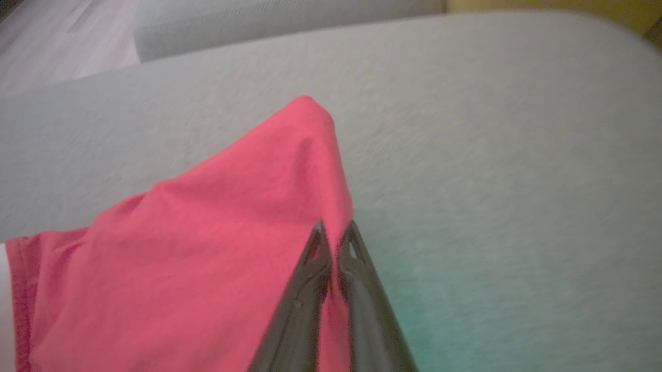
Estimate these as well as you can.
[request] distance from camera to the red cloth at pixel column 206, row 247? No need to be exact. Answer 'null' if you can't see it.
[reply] 5 inches
